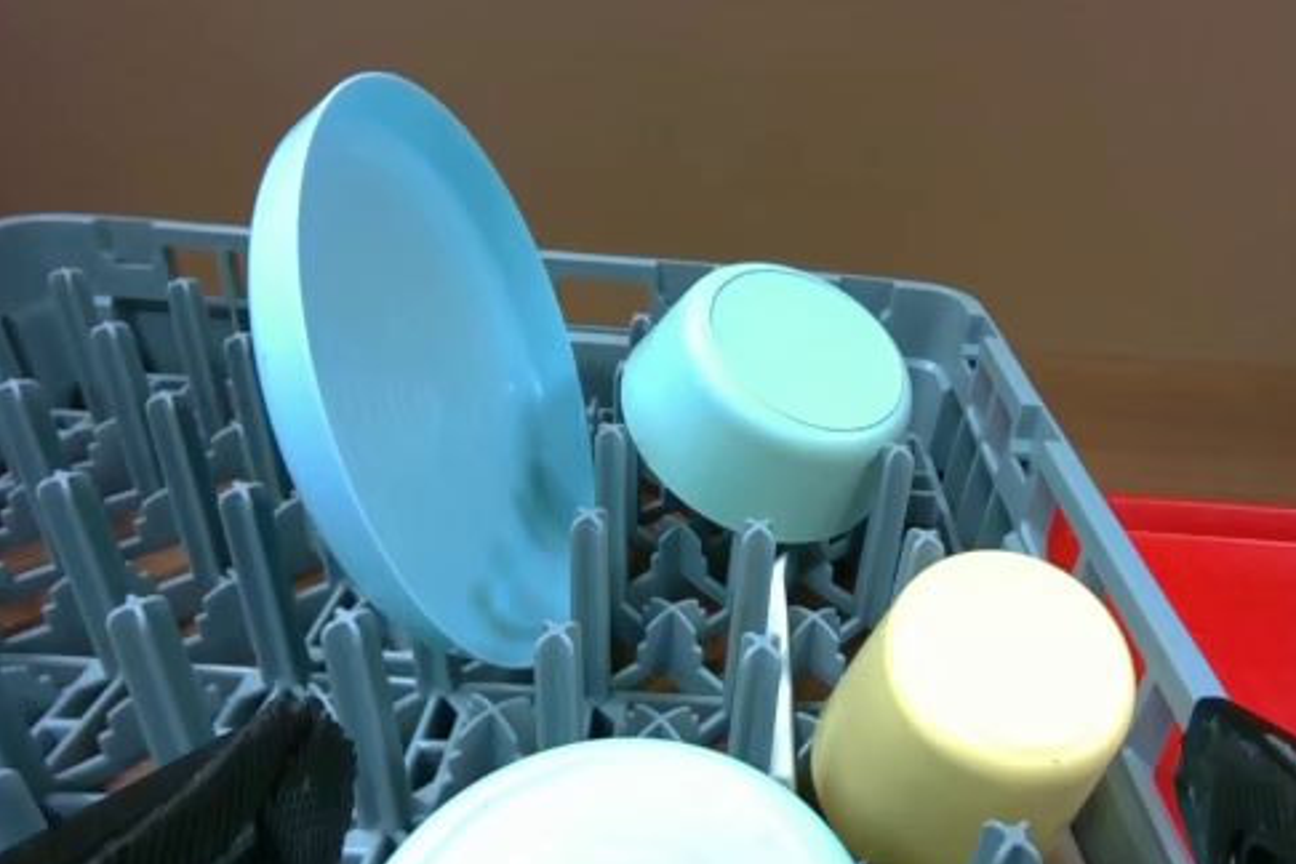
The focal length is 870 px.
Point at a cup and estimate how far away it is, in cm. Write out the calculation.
Pixel: (982, 716)
Edges: (859, 650), (1084, 803)
Apparent size = √((1084 − 859)² + (803 − 650)²) = 272 px
Actual size ≈ 5.8 cm
Depth = focal length × actual size ÷ apparent size = 870 × 5.8 ÷ 272 = 18.6 cm
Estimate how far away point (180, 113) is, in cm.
53.6
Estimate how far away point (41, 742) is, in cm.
26.1
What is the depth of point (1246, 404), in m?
0.59
